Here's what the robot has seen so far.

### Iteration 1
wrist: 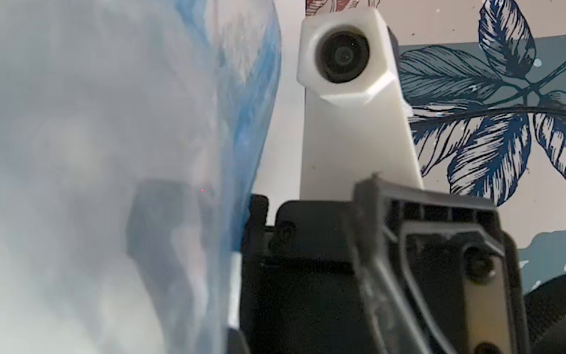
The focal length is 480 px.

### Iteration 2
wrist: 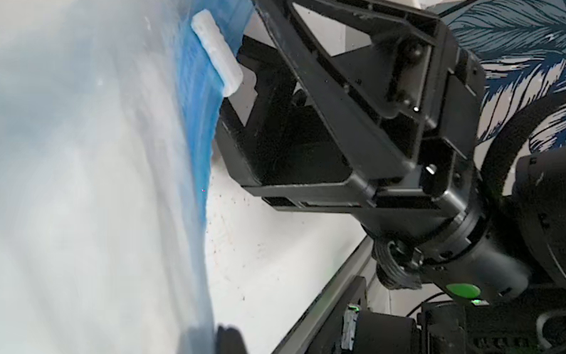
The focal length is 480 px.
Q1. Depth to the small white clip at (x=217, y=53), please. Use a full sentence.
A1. The small white clip at (x=217, y=53) has a depth from the camera of 201 millimetres.

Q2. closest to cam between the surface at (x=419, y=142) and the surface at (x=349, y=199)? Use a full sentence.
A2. Of the surface at (x=419, y=142) and the surface at (x=349, y=199), the shallower in depth is the surface at (x=419, y=142).

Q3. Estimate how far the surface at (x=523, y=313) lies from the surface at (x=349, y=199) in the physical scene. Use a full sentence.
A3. The segment joining the surface at (x=349, y=199) and the surface at (x=523, y=313) has a length of 131 millimetres.

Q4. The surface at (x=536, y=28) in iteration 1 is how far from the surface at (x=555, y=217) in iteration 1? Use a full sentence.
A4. The surface at (x=555, y=217) in iteration 1 and the surface at (x=536, y=28) in iteration 1 are 230 millimetres apart.

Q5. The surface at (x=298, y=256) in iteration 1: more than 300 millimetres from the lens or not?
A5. No.

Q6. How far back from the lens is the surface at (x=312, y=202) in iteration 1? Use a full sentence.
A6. The scene depth at the surface at (x=312, y=202) in iteration 1 is 178 millimetres.

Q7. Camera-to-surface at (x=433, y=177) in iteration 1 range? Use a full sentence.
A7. The distance from the camera to the surface at (x=433, y=177) in iteration 1 is 727 millimetres.

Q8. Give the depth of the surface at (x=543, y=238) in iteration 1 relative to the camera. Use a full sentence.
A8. The surface at (x=543, y=238) in iteration 1 sits 702 millimetres from the camera.

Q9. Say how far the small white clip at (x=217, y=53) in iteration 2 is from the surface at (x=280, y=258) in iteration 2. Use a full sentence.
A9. The actual distance between the small white clip at (x=217, y=53) in iteration 2 and the surface at (x=280, y=258) in iteration 2 is close to 186 millimetres.

